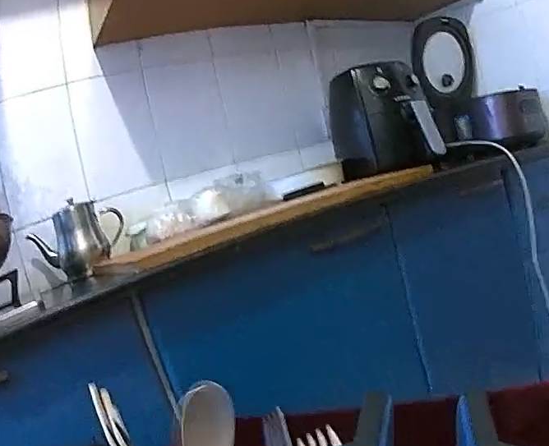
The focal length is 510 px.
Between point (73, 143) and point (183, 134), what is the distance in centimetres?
28.4

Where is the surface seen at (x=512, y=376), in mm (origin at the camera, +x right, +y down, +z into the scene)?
(547, 361, 1043)

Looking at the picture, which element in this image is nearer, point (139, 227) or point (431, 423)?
point (431, 423)

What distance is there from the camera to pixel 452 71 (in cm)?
144.5

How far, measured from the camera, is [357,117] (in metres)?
1.186

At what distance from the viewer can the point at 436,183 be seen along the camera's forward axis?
950 mm

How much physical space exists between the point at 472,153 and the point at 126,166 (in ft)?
2.794

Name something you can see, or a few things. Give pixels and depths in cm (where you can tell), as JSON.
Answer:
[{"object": "blue cabinets", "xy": [288, 317], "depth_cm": 78.2}, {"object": "forks", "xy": [301, 444]}]

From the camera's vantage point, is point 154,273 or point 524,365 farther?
point 524,365

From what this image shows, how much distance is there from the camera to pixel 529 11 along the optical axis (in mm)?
1280

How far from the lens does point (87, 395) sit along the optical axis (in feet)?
2.044

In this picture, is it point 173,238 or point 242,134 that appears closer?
point 173,238

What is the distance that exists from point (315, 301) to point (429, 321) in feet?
0.883

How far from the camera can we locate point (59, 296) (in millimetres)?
715

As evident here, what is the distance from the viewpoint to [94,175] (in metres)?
1.143

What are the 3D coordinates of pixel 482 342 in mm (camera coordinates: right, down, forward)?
(445, 258, 1000)

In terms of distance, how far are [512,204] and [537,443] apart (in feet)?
2.825

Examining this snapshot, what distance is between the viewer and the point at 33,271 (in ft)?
3.449
